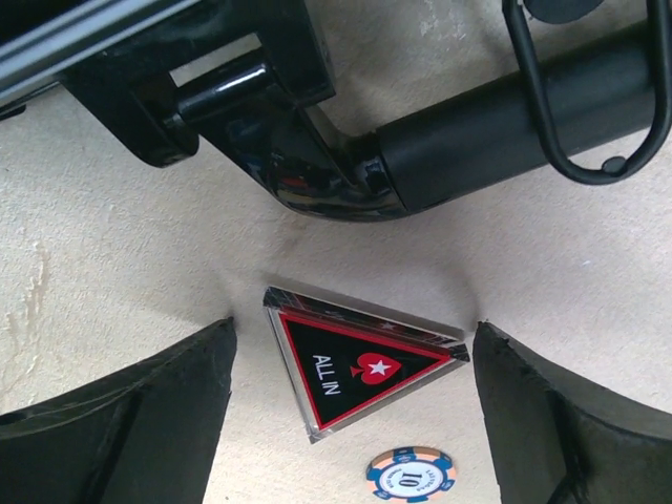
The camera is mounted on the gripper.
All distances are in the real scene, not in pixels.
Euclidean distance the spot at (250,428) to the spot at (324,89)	151 millimeters
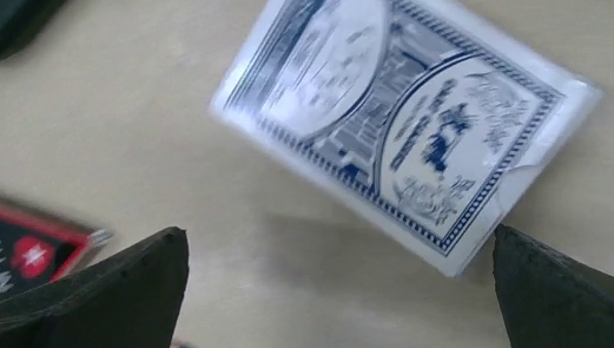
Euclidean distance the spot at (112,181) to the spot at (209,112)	47 millimeters
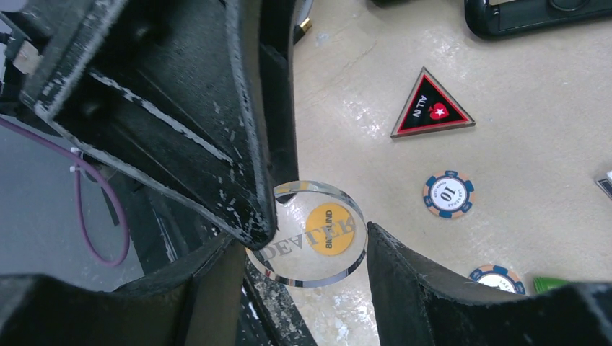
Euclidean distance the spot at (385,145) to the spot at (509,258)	135 millimeters
